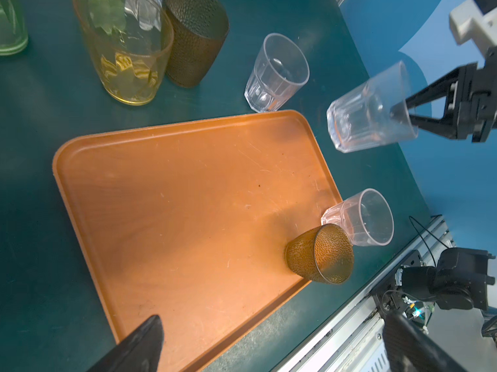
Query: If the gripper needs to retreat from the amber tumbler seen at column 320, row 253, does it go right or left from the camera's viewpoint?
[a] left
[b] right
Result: a
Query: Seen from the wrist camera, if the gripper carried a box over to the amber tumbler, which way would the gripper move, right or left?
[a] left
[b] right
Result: b
